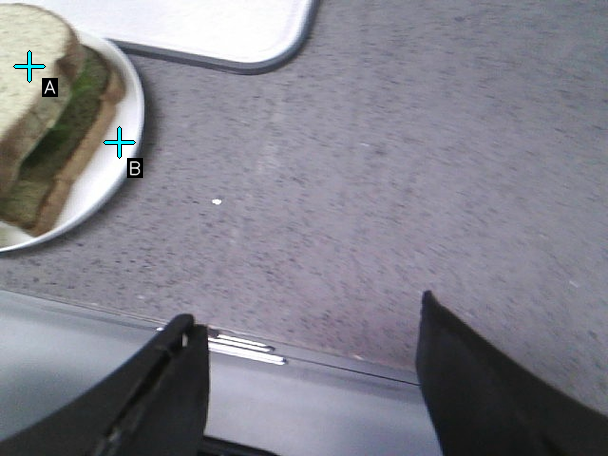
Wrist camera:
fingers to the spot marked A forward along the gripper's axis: 19.9 centimeters
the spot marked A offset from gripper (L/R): 16.8 centimeters left
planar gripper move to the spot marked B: 13.5 centimeters left, 0.2 centimeters up
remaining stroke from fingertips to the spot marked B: 23.4 centimeters
